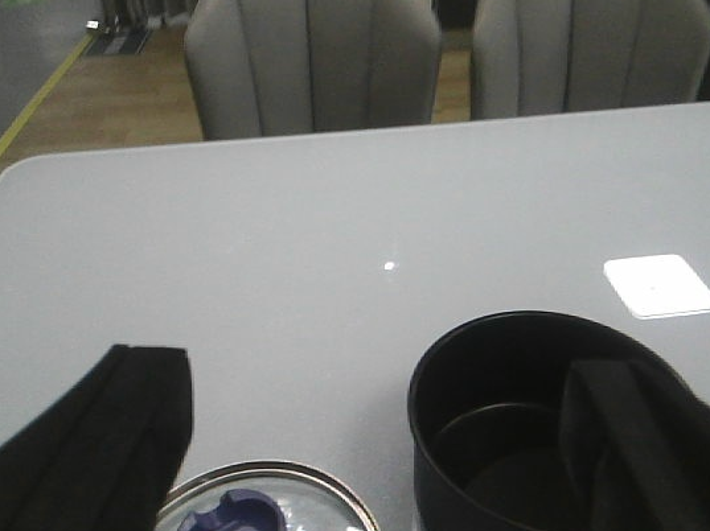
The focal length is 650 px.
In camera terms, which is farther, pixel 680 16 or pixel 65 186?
pixel 680 16

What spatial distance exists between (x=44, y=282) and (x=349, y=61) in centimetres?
86.2

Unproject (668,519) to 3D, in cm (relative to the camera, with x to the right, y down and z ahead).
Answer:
(3.7, 3.0, 7.6)

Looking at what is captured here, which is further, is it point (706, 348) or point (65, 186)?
point (65, 186)

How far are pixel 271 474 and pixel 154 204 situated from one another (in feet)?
1.341

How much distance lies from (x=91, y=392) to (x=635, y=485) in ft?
0.246

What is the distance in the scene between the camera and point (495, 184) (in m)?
0.772

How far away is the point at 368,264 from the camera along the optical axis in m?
0.652

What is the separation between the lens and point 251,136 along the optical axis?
4.439 feet

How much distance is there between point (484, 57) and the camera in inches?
48.34

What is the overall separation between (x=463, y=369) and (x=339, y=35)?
101.6 centimetres

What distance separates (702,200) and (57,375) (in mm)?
685

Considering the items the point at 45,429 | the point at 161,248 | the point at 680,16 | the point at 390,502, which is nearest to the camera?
the point at 45,429

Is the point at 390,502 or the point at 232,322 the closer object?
the point at 390,502

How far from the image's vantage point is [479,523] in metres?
0.343

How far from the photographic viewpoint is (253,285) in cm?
63.2

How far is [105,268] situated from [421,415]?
39.0 cm

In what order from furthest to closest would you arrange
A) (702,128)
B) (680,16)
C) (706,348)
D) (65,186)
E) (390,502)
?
(680,16), (702,128), (65,186), (706,348), (390,502)

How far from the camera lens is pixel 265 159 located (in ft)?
2.757

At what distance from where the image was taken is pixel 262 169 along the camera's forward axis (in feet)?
2.685

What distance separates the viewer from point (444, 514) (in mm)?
369

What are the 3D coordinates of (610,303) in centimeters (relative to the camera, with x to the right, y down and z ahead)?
(23.5, 3.5, 59.2)

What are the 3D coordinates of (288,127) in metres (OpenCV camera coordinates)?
(-0.141, -0.296, 1.385)
